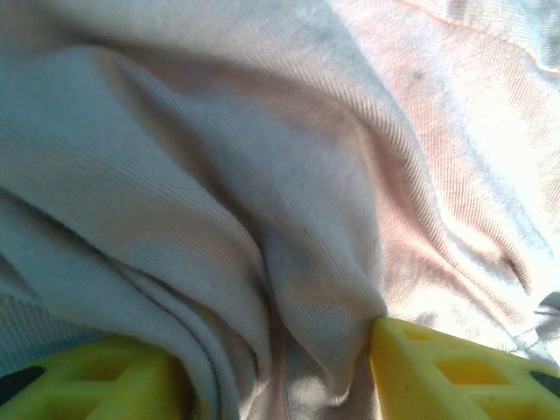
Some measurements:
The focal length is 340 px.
> What depth would a depth sensor at the camera report for the t-shirt at (289, 219), in centimetres? Answer in a sentence.
The distance from the camera to the t-shirt at (289, 219) is 8 centimetres.
> quick check: the surface at (34, 242) or the surface at (437, 147) closer to cam? Answer in a sentence.
From the camera's viewpoint, the closer of the surface at (34, 242) and the surface at (437, 147) is the surface at (34, 242).
> Please report the distance between the lens and the surface at (200, 328). (Unit: centimetres) Answer in a sentence.
From the look of it, the surface at (200, 328) is 7 centimetres from the camera.
> Report the depth value at the surface at (87, 278). (Unit: centimetres) Answer in a sentence.
The surface at (87, 278) appears at a camera distance of 7 centimetres.
> Estimate depth: the surface at (89, 323). (Unit: centimetres) Answer in a sentence.
The camera is separated from the surface at (89, 323) by 7 centimetres.
